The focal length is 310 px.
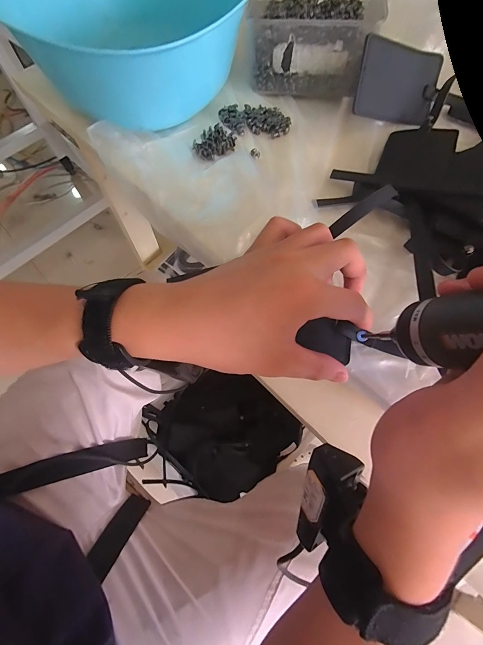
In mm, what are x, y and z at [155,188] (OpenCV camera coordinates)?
(-81, -126, 287)

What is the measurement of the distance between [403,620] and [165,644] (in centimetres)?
29.7

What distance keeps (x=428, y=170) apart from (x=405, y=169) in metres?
0.020

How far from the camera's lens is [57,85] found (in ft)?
0.988

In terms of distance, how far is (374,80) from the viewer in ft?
0.973

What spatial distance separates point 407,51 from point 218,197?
0.769 ft

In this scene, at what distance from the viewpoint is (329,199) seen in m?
0.283

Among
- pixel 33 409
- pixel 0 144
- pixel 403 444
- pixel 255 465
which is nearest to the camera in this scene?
pixel 403 444

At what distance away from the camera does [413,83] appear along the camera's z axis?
0.312 metres

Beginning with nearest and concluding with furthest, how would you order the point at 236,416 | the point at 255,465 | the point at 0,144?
1. the point at 255,465
2. the point at 236,416
3. the point at 0,144

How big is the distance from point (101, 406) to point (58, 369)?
0.080m

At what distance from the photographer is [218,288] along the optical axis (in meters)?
0.186

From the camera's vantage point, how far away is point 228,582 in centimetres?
34.5

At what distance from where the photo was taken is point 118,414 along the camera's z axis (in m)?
0.454

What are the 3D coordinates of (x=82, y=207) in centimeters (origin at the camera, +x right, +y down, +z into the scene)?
(-53.4, -38.8, 102.8)

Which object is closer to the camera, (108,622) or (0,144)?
(108,622)

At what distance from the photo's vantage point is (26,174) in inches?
49.26

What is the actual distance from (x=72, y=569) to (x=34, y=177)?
144.3 centimetres

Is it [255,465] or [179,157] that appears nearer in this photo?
[179,157]

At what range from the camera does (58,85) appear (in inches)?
11.88

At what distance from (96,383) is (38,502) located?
0.489 feet

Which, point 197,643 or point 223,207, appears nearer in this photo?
point 223,207

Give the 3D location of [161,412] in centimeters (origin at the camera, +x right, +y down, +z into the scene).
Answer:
(-20.0, 22.4, 76.0)
